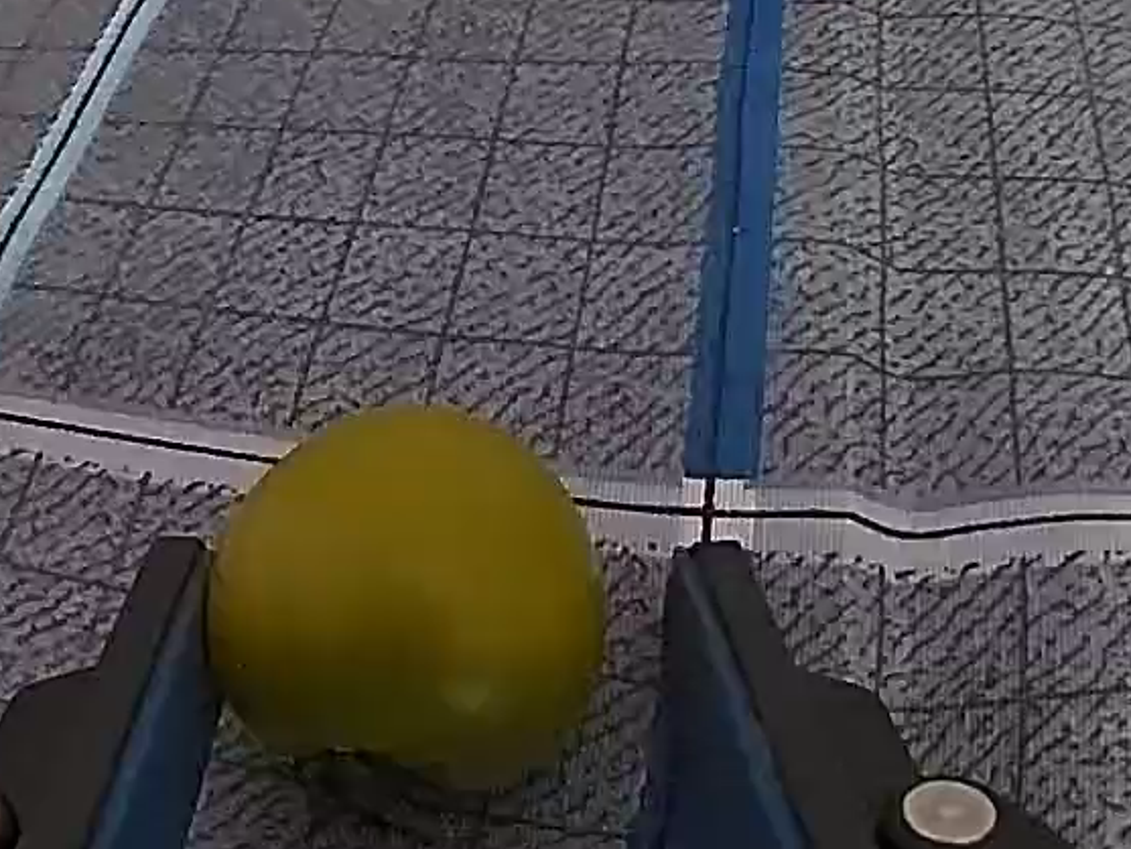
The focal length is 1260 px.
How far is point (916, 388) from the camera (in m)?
0.14
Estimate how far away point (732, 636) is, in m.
0.10
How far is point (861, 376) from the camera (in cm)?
14.2
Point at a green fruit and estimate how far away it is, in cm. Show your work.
Pixel: (409, 594)
Opposite edges: (209, 583), (604, 608)
Apparent size = √((604 - 209)² + (608 - 583)²) = 396 px
Real size ≈ 3.5 cm
Distance from the camera = focal length · real size / apparent size = 1260 · 3.5 / 396 = 11.1 cm
